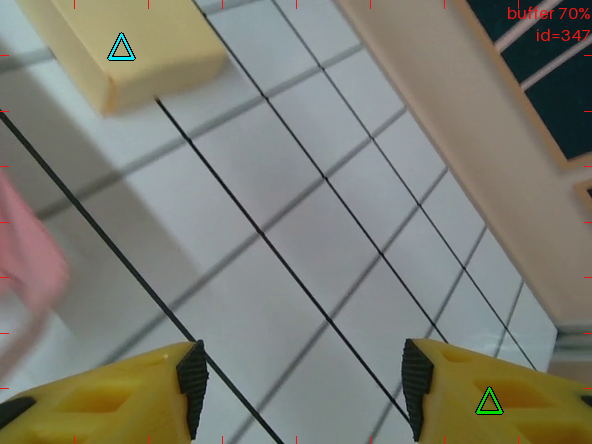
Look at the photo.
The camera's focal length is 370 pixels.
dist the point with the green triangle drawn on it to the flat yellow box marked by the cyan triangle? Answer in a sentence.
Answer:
As the crow flies, the point with the green triangle drawn on it to the flat yellow box marked by the cyan triangle is 28.6cm.
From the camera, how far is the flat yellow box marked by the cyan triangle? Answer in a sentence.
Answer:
The z-distance from the camera to the flat yellow box marked by the cyan triangle is 25.0cm.
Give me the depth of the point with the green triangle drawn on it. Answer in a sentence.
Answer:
The point with the green triangle drawn on it lies at roughly 6.7cm from the camera.
